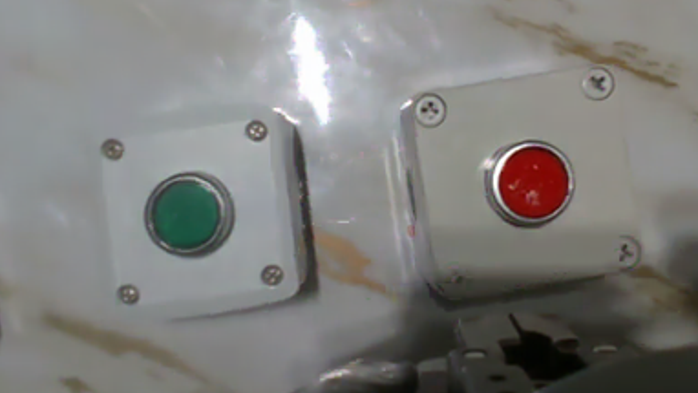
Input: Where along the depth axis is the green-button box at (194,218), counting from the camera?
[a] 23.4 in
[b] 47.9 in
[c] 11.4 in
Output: c
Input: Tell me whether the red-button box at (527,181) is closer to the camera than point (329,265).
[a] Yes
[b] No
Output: a
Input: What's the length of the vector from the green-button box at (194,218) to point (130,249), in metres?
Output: 0.025 m
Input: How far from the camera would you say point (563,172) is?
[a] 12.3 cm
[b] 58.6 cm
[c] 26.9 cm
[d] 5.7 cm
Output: c
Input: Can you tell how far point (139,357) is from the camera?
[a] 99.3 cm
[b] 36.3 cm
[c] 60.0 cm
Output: b
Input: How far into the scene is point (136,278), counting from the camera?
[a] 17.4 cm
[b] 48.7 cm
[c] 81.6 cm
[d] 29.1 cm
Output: d
